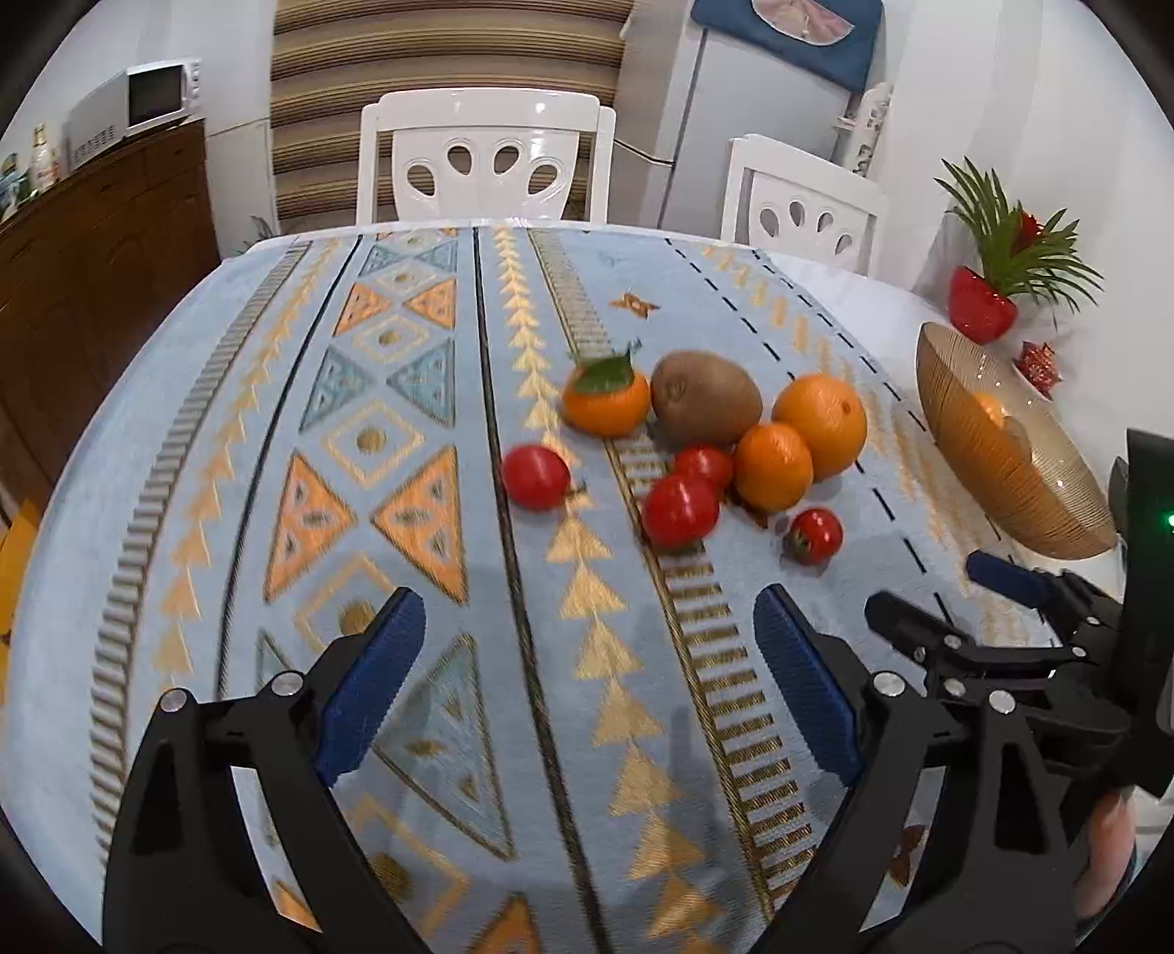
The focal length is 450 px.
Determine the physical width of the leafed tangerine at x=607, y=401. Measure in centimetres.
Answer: The estimated width of the leafed tangerine at x=607, y=401 is 5 cm.
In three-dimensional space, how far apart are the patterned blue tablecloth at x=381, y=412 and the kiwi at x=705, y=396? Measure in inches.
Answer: The patterned blue tablecloth at x=381, y=412 and the kiwi at x=705, y=396 sit about 7 in from each other.
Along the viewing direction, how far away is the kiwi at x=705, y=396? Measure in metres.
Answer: Looking through the camera, the kiwi at x=705, y=396 is about 0.21 m away.
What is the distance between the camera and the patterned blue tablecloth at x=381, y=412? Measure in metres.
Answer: The range from the camera to the patterned blue tablecloth at x=381, y=412 is 0.23 m.
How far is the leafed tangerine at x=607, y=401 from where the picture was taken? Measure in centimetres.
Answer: The distance from the camera to the leafed tangerine at x=607, y=401 is 22 cm.
